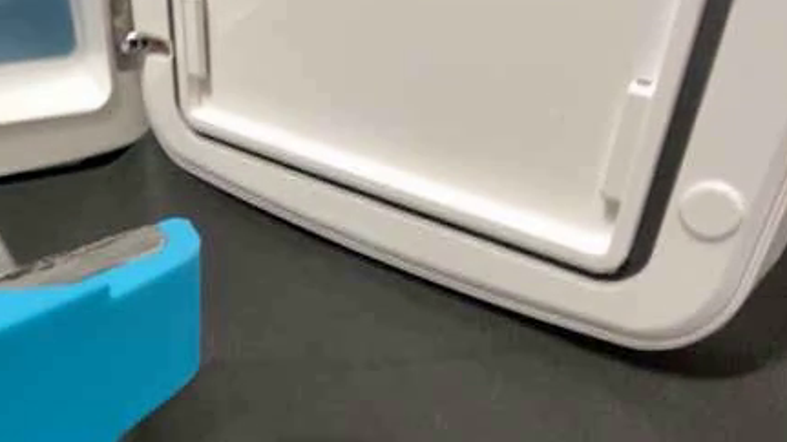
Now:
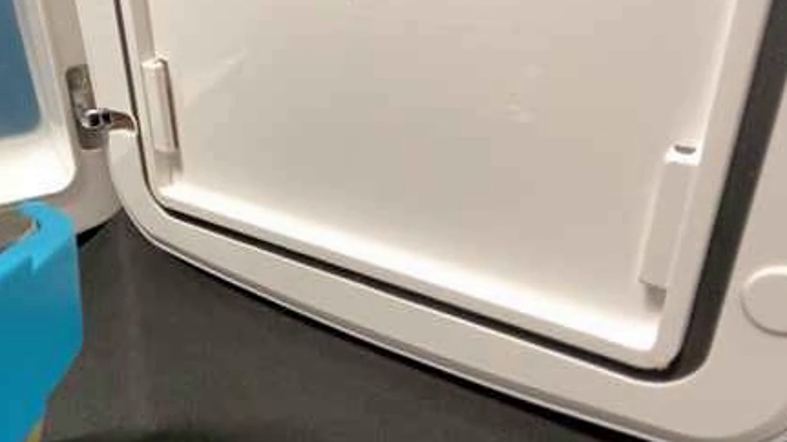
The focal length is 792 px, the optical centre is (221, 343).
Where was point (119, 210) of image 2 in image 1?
[149, 130]
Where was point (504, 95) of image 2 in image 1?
[501, 31]
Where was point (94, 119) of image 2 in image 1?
[132, 43]
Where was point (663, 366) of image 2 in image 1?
[614, 269]
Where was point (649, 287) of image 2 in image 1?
[607, 201]
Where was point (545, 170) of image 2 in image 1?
[529, 98]
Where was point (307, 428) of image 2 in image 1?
[310, 319]
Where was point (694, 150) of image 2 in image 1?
[651, 83]
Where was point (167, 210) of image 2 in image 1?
[194, 132]
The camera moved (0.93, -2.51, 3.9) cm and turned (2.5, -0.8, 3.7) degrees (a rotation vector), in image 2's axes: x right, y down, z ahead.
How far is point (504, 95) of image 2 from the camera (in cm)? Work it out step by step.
In image 1: (501, 31)
Lens distortion: small
With the camera's turn undone = (501, 31) rotated by (-2.5, 0.8, -3.7) degrees = (489, 51)
Shift in y = 51 - 95 = -44 px
Pixels from centre = 51 - 343 = -292 px
Depth = (focal length * move down - pixels from centre * move ahead) / shift = (792 * (-2.51) - (-292) * 3.9) / (-44) = (-1987.92 - (-1138.8)) / (-44) = -849.12 / (-44) = 19.3 cm
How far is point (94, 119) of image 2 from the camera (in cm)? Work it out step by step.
In image 1: (132, 43)
Lens distortion: small
With the camera's turn undone = (132, 43) rotated by (-2.5, 0.8, -3.7) degrees = (127, 88)
Shift in x = 127 - 94 = 33 px
Pixels from centre = 127 - 221 = -94 px
Depth = (focal length * move right - pixels from centre * move ahead) / shift = (792 * 0.93 - (-94) * 3.9) / 33 = (736.56 - (-366.6)) / 33 = 1103.16 / 33 = 33.4 cm
